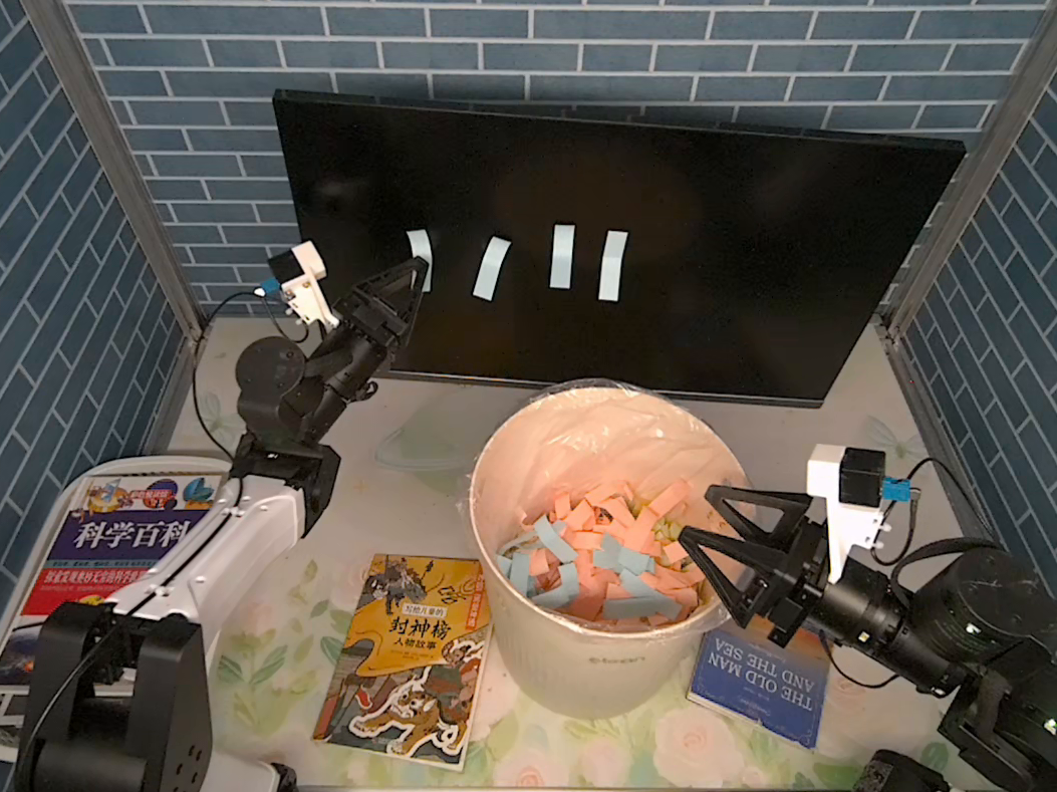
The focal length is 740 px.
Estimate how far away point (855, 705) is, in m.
0.844
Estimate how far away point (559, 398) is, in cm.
75.0
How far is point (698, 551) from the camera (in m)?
0.551
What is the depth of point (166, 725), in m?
0.423
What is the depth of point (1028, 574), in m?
0.457
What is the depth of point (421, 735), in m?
0.798
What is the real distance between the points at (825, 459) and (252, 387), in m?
0.435
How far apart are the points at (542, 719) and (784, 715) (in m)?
0.271
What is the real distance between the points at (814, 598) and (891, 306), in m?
0.909
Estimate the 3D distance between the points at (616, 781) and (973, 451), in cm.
71.0
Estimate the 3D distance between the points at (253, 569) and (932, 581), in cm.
47.6
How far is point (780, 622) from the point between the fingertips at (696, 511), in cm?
10.1
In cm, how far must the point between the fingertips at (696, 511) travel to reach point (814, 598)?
11.1
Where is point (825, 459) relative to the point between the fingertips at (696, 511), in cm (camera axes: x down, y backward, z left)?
-4.9, 7.6, -7.0
